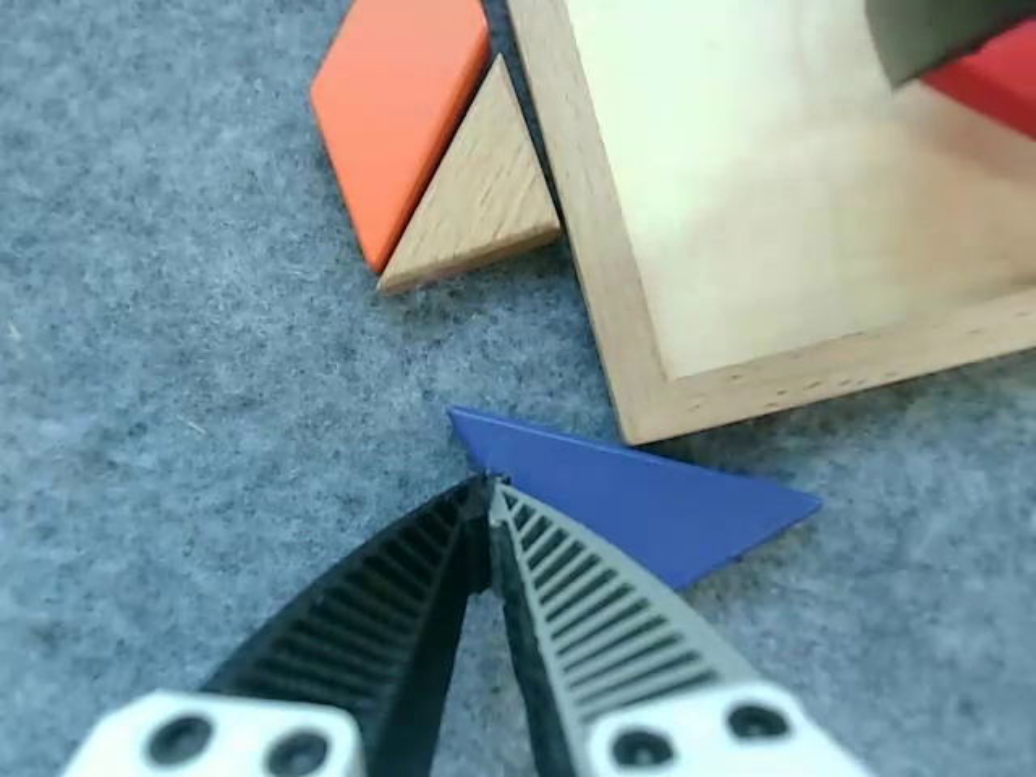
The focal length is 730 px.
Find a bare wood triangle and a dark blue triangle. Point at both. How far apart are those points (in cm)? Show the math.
Bare wood triangle: pixel (479, 204), depth ≈ 12.7 cm
Dark blue triangle: pixel (648, 494), depth ≈ 12.1 cm
Gap in the image plane ≈ 5.7 cm
Depth gap = 12.7 − 12.1 = 0.6 cm
Total distance = √(gap in the image plane² + depth gap²) = √(5.7² + 0.6²) = 5.7 cm
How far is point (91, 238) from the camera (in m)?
0.14
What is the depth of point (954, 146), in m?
0.13
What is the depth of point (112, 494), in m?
0.14
